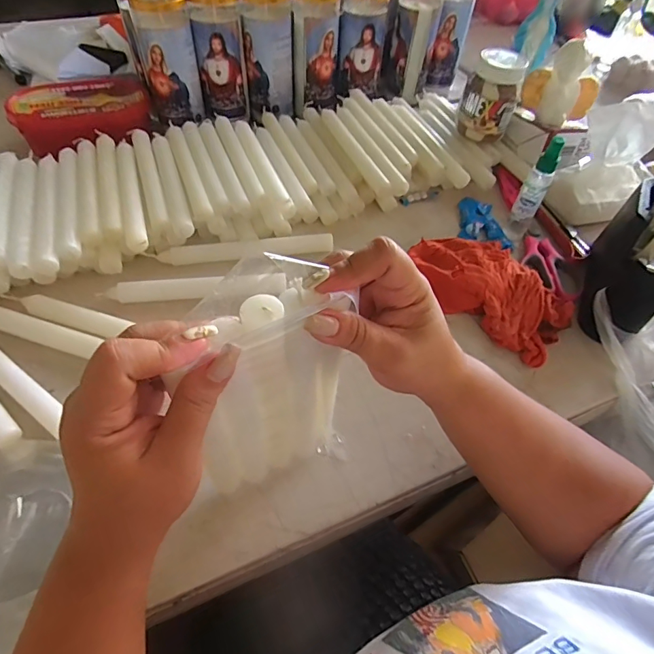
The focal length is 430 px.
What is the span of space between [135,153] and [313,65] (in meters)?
0.321

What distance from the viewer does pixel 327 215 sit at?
1.909 ft

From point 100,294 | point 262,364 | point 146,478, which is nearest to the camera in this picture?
point 146,478

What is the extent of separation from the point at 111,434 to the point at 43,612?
0.325 feet

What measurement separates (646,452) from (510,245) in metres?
0.285

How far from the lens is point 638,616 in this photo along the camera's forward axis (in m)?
0.219

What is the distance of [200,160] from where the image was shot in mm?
566

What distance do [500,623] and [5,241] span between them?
0.546 meters

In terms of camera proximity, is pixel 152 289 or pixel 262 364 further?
pixel 152 289

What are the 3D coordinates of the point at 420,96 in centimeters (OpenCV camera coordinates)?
(17.1, -42.1, 78.7)

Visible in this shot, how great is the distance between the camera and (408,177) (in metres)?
0.595

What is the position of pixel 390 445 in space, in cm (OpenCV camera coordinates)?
(5.9, 11.0, 40.0)

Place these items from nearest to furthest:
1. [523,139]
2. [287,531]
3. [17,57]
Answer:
[287,531], [523,139], [17,57]

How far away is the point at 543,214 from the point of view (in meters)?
0.610

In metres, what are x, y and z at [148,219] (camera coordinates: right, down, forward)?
(-0.208, -0.125, 0.501)

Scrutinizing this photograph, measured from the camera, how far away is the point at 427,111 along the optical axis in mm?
729

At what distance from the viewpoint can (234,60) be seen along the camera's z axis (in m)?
0.651

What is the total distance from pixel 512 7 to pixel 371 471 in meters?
1.315

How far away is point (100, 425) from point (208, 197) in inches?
15.38

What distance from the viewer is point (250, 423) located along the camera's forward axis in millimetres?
284

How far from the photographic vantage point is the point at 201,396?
0.203 m

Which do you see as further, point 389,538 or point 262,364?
point 389,538

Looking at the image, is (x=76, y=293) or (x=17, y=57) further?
(x=17, y=57)
